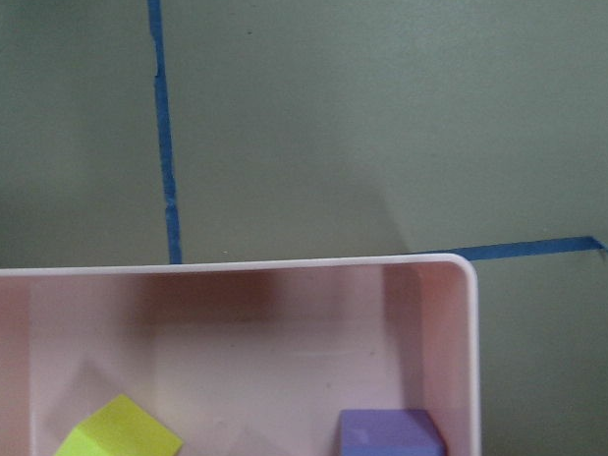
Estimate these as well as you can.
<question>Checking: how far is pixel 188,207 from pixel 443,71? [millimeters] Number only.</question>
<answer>222</answer>
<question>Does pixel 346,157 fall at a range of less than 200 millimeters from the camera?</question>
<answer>No</answer>
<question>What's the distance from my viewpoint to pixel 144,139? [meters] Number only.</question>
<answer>0.362</answer>
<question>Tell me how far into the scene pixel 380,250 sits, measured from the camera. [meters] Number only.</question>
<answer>0.340</answer>
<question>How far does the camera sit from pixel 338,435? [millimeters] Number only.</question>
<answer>337</answer>
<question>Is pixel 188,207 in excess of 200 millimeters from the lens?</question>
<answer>Yes</answer>
